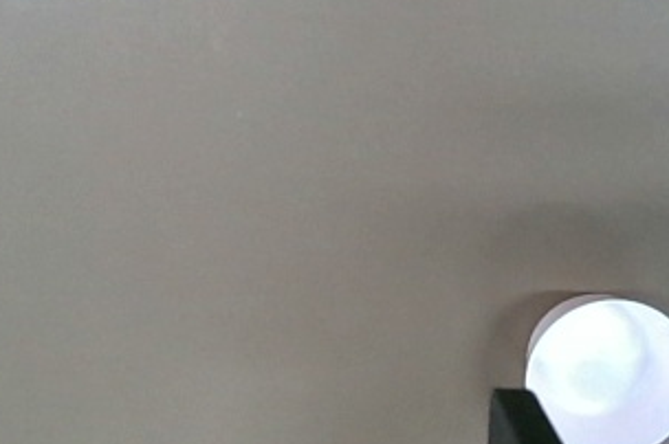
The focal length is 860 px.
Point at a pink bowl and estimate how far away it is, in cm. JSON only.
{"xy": [612, 376], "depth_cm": 63.3}
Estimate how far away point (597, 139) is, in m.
0.614
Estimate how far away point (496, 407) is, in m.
0.143
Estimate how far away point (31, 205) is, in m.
0.638
